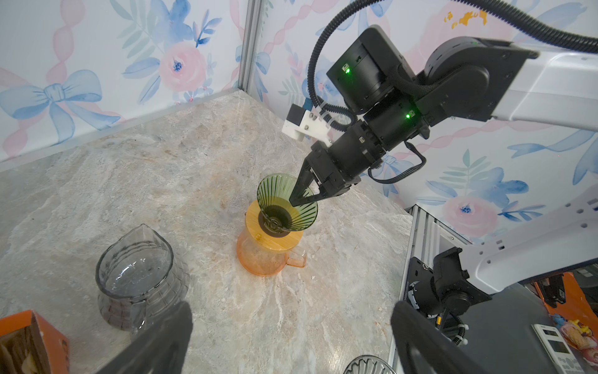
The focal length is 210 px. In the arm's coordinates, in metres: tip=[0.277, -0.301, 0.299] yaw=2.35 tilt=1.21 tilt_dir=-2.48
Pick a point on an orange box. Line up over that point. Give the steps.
Orange box: pixel (49, 337)
Going straight down, the gripper lands at: (230, 367)
Gap right in the image ≈ -0.181 m
Gap up in the image ≈ 0.013 m
Image right, in the arm's axes = (cos(yaw), sin(yaw)) = (cos(2.35), sin(2.35)) = (-0.703, 0.711)
Image up, in the arm's axes = (-sin(yaw), cos(yaw)) = (-0.711, -0.703)
Move = gap right × image right + gap up × image up = -0.181 × (-0.703, 0.711) + 0.013 × (-0.711, -0.703) = (0.118, -0.138) m
Goal = tip + move = (0.277, -0.301) + (0.118, -0.138) = (0.395, -0.439) m
Length of the move = √(0.118² + (-0.138)²) = 0.182 m
Lined up before moving (within 0.02 m)? 0.182 ≥ 0.02, so no
